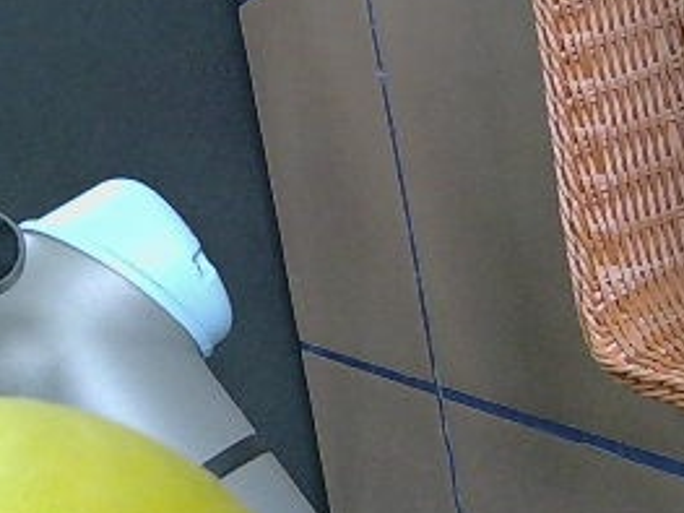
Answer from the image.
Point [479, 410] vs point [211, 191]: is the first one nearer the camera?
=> yes
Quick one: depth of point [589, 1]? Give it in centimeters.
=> 59.7 cm
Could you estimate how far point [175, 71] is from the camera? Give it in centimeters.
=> 136.6 cm
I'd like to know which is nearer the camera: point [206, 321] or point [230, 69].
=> point [206, 321]
